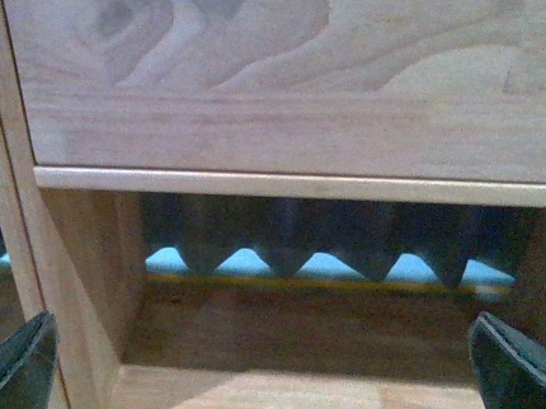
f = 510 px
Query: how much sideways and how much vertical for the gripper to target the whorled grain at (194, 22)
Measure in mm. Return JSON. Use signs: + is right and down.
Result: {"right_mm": -23, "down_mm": -18}
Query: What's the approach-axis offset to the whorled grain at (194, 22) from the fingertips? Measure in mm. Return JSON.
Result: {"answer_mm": 255}
